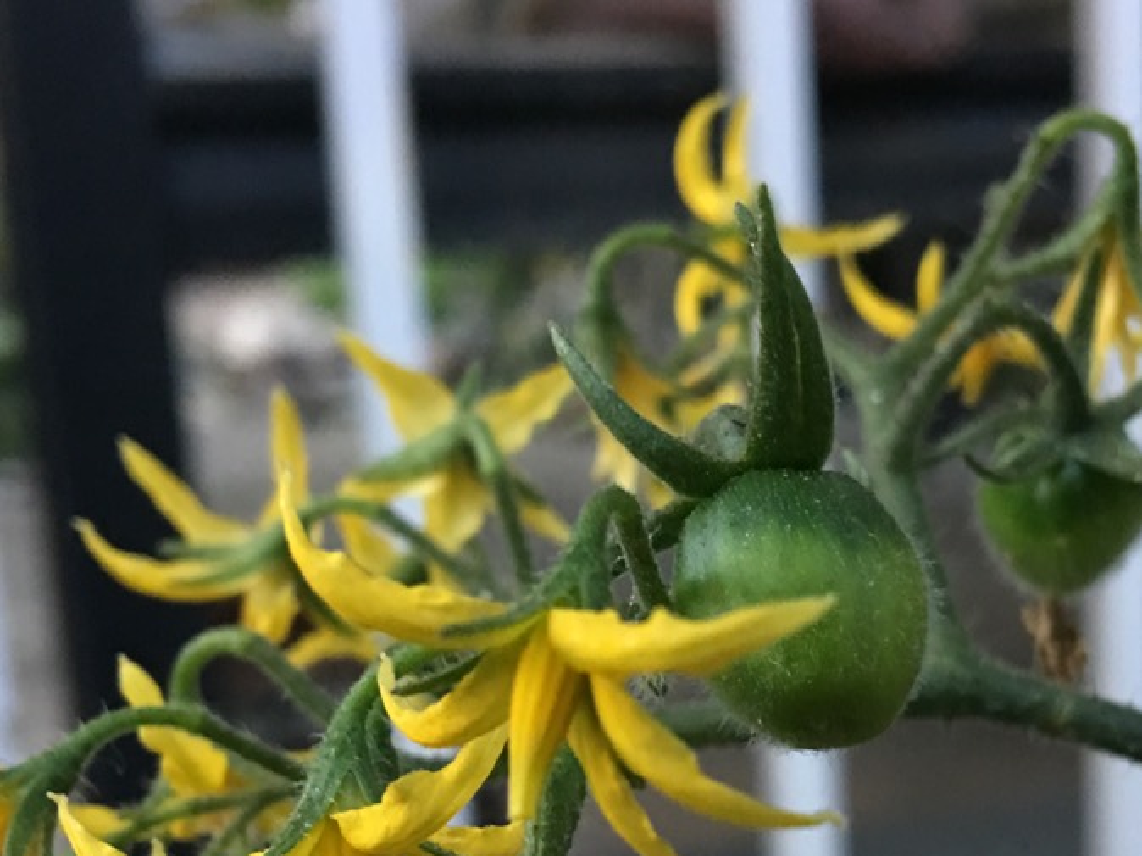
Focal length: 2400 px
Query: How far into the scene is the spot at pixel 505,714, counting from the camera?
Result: About 10.5 centimetres
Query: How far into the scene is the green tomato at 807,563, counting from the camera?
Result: About 10.3 centimetres
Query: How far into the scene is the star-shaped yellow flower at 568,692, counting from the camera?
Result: About 10.4 centimetres
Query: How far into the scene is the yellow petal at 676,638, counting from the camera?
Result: About 9.4 centimetres
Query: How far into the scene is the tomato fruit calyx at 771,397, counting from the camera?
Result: About 10.5 centimetres
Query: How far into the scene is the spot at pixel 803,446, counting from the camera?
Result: About 10.7 centimetres
